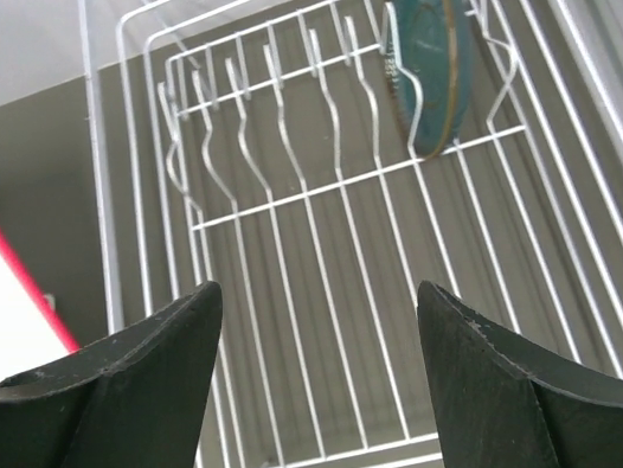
Compared to the spot at (37, 390), how much farther from the lens is the spot at (500, 202)?
27.3 centimetres
Work out how far the teal plate at (428, 50) is from the rack at (308, 213).
15.1 centimetres
If I'm looking through this camera, how far away is the teal plate at (428, 50)?
31.0 centimetres
Distance to the spot at (124, 281) exceeds distance to the spot at (471, 209) by how much?
7.5 centimetres
In terms of depth, which comes first from the camera: the spot at (158, 429) or the spot at (250, 309)?
The spot at (158, 429)
For the log: distance between the spot at (250, 309) and the spot at (124, 281)?
12.6 centimetres
Estimate the distance from the camera to the rack at (308, 213).
37.6 centimetres
